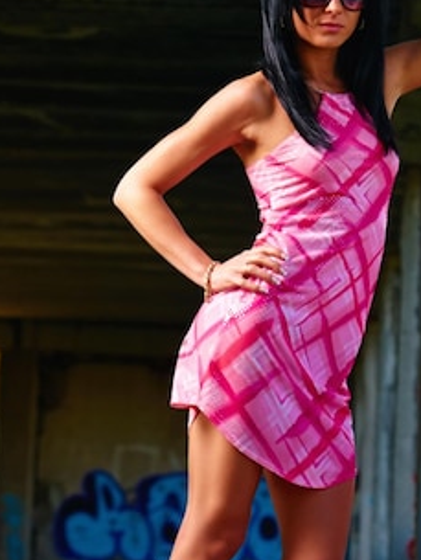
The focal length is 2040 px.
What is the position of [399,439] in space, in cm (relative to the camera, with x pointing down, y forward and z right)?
(127, 1620, 151)

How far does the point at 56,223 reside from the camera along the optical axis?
2147cm

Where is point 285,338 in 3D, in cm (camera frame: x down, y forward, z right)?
(12, 423, 16)

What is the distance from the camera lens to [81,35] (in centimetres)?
1429

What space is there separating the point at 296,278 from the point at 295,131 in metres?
0.34

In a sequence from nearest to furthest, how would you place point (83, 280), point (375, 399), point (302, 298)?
point (302, 298) < point (375, 399) < point (83, 280)

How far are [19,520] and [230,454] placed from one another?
24867mm

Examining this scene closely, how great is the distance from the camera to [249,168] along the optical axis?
14.6 ft

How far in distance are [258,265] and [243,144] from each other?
0.37 metres

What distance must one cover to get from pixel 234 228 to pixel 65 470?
8361 mm

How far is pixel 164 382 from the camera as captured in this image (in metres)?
28.9

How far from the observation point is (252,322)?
13.8 feet

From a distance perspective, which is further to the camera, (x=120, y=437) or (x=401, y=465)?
(x=120, y=437)

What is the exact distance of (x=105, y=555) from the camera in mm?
29002

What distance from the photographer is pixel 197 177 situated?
18474 millimetres

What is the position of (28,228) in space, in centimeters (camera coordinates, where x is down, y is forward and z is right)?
(-55, 2178, -193)

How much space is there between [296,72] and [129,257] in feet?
62.8

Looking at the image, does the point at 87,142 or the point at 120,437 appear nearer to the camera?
the point at 87,142

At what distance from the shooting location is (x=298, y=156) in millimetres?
4315

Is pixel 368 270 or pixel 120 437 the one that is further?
pixel 120 437

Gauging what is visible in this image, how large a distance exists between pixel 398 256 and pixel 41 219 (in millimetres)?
3885

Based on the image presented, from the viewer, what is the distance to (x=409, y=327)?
55.3 feet

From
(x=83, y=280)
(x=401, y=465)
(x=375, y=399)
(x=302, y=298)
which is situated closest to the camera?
(x=302, y=298)
